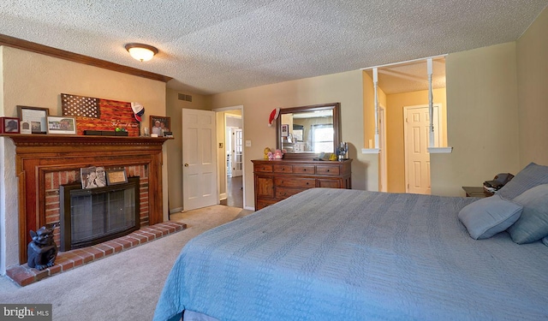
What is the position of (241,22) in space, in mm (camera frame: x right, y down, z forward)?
(-300, -1288, 2367)

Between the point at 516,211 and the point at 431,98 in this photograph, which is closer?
the point at 516,211

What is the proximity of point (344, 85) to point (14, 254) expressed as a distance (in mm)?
4576

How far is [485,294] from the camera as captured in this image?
0.80 m

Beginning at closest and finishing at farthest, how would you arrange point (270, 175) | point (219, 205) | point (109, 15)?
point (109, 15) → point (270, 175) → point (219, 205)

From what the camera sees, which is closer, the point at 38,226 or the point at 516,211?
the point at 516,211

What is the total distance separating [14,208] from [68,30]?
6.17ft

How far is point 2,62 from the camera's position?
2.56m

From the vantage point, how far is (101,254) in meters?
2.79

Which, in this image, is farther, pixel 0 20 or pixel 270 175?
pixel 270 175

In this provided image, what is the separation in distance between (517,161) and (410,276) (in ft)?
10.5

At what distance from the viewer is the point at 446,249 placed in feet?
3.66

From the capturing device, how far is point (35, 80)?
2.79 meters

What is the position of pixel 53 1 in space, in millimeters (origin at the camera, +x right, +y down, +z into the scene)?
(-1709, -1235, 1965)

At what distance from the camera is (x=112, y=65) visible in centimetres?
342

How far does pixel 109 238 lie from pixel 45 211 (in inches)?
28.7

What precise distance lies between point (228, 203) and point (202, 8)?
4087 mm

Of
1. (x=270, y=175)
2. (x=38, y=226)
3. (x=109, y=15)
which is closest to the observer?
(x=109, y=15)

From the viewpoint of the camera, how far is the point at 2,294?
7.04 ft

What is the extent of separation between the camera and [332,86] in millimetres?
4129

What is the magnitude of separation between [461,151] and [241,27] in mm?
3102

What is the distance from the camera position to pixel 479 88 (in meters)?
3.16

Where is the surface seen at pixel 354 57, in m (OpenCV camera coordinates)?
(1.07, -1.36, 3.37)
